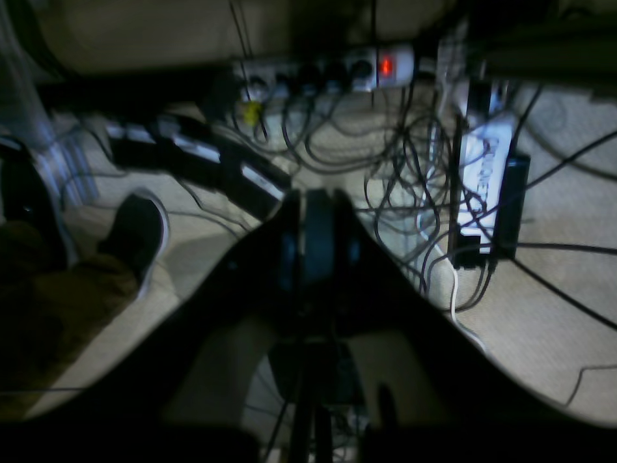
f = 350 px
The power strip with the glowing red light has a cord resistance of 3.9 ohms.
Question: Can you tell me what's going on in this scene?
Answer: This is a dim, slightly blurry view down at a floor strewn with tangled dark cables. A power strip with a glowing red light runs along the top, with dark boxes bearing white labels lying nearby. On the left, someone's dark shoes and brownish trousers are in view, and the dark gripper reaches in from the bottom.

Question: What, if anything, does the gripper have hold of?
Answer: Nothing that I can see

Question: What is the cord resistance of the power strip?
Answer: The power strip's cord resistance is 3.9 ohms.

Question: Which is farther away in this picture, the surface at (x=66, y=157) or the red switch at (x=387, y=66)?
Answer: the surface at (x=66, y=157)

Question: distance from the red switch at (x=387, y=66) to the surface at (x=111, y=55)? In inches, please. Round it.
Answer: 13 inches

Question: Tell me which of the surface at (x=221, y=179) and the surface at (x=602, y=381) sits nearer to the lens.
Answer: the surface at (x=221, y=179)

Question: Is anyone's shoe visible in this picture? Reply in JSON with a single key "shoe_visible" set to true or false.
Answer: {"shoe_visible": true}

